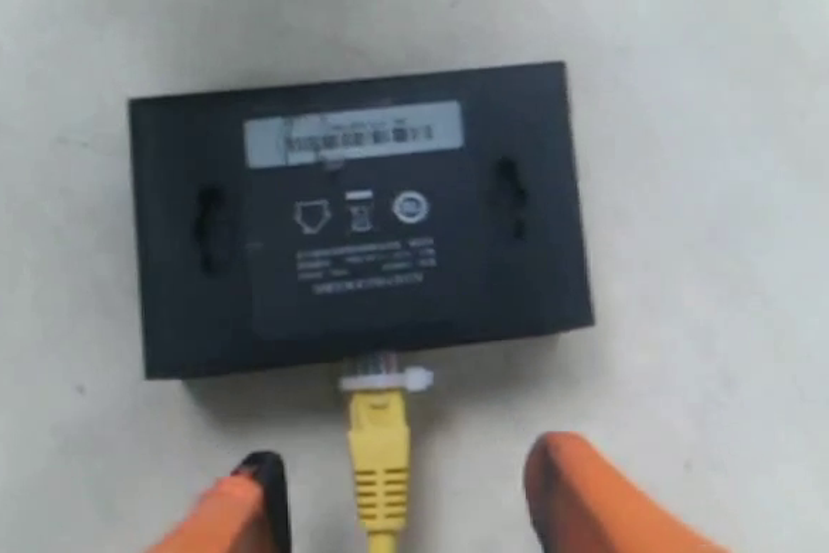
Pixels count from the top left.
Q: The gripper should point straight at the black network box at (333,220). How far must it move in each in-plane direction? Roughly is fine.
A: Shift 2 cm left and 4 cm up.
Q: What's the camera's distance to the black network box? Roughly is fine.
A: It's about 13 cm away.
